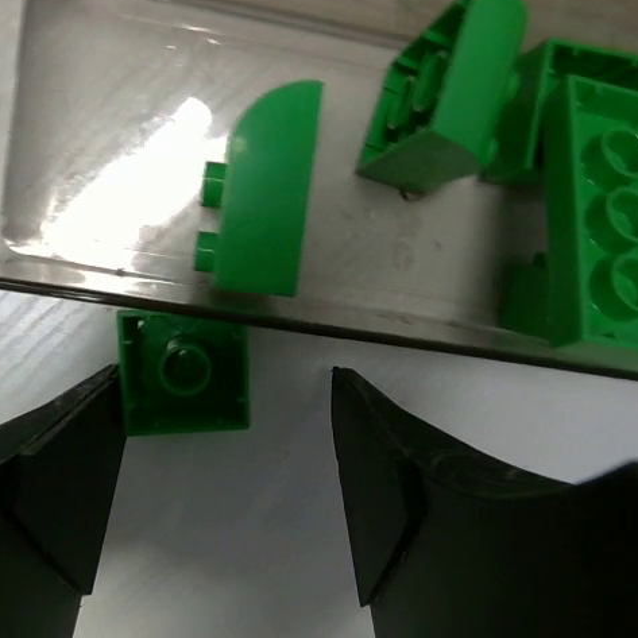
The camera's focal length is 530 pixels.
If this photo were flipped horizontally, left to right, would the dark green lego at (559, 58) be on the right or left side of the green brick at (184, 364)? left
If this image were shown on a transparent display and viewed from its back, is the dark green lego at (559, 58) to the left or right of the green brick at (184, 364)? left
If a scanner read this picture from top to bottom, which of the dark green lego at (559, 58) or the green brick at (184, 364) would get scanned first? the dark green lego
